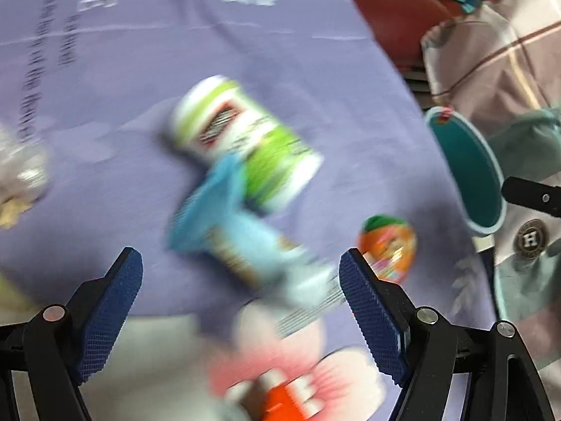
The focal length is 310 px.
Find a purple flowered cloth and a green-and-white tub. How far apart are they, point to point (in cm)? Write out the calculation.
Purple flowered cloth: pixel (158, 49), depth ≈ 25.4 cm
Green-and-white tub: pixel (247, 145), depth ≈ 17.6 cm
Gap in the image plane ≈ 12.3 cm
Depth gap = 25.4 - 17.6 = 7.8 cm
Total distance = sqrt(gap in the image plane^2 + depth gap^2) = sqrt(12.3^2 + 7.8^2) = 14.6 cm
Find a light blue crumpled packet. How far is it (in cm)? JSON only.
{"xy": [242, 244], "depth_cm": 14.7}
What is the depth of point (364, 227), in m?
0.22
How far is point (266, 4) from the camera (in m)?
0.33
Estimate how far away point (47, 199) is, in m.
0.17
